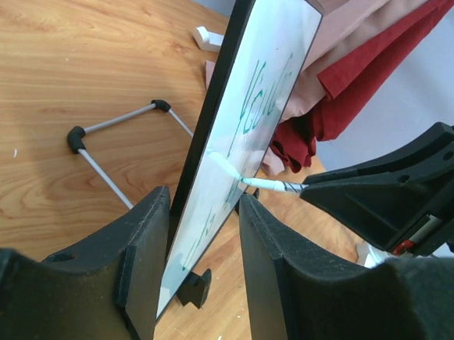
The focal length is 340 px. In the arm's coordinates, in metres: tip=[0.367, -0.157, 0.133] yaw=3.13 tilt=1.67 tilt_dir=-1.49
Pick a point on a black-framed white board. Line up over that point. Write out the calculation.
Black-framed white board: pixel (276, 15)
Spot straight below the gripper: (197, 202)
Error right in the image ~ -0.021 m (as if seen from straight overhead; perspective puts the point's pixel right of the landing spot)
Error up in the image ~ 0.049 m
Image right, in the arm's axes = (cos(yaw), sin(yaw)) = (cos(3.13), sin(3.13)) = (-1.000, 0.012)
Image up, in the arm's axes = (-sin(yaw), cos(yaw)) = (-0.012, -1.000)
Move = error right * image right + error up * image up = -0.021 * (-1.000, 0.012) + 0.049 * (-0.012, -1.000) = (0.020, -0.049) m
Target = tip + move = (0.367, -0.157) + (0.020, -0.049) = (0.387, -0.206) m
Length of the move = sqrt(0.020**2 + (-0.049)**2) = 0.053 m
Lined up before the move (within 0.02 m)? 0.053 >= 0.02, so no
